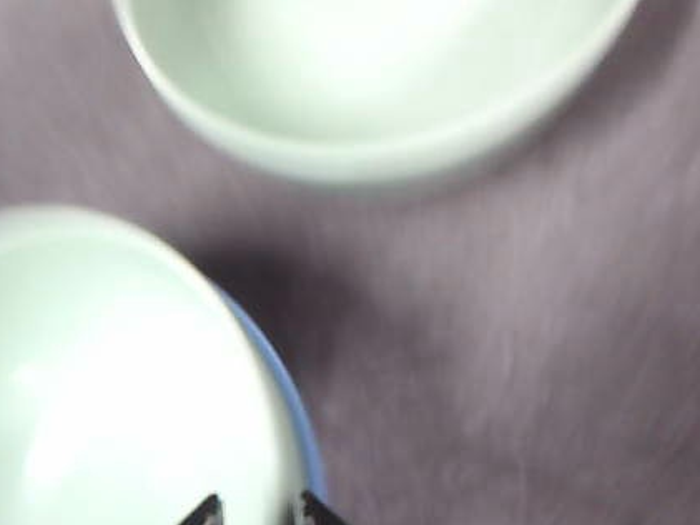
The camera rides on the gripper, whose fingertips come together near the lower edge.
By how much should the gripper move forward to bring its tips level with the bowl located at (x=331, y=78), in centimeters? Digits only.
13.8
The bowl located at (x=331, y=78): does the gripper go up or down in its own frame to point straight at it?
up
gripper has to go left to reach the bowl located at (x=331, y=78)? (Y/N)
N.
